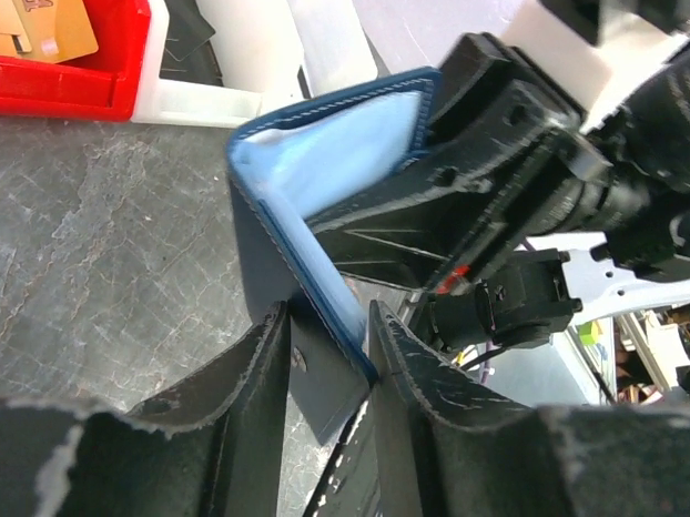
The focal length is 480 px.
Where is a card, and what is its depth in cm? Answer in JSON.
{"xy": [51, 7], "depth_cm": 28.2}
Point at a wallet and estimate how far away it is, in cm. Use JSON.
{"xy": [322, 148], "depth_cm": 15.6}
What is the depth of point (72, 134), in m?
0.297
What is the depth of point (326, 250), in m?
0.198
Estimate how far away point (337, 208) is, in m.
0.186
